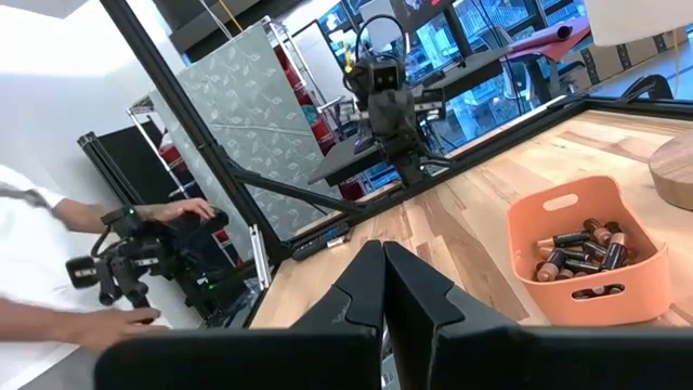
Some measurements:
| distance camera to the point at (591, 296) | 264 mm. |
| the point at (670, 247) camera depth | 309 mm. |
| distance the point at (591, 296) to the point at (434, 359) | 269 mm. |
